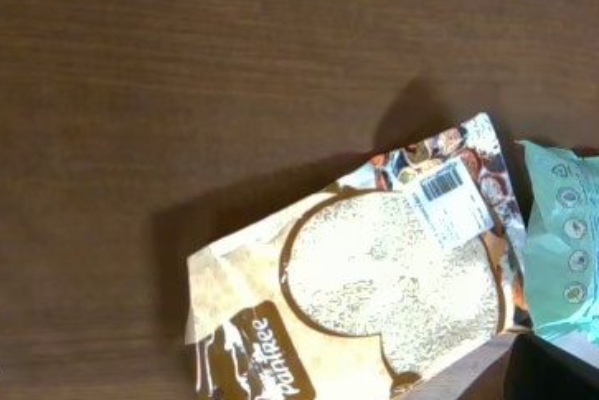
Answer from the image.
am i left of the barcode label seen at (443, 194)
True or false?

True

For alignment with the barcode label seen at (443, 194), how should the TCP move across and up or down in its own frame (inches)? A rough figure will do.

Move 5 inches right and 3 inches down.

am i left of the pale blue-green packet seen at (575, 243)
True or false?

True

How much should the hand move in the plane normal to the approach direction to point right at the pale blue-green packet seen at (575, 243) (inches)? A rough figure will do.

Move 7 inches right and 4 inches down.

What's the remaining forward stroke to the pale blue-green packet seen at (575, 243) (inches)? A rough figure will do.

About 7 inches.

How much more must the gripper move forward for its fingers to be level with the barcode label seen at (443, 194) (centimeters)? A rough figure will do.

The barcode label seen at (443, 194): 22 centimeters.

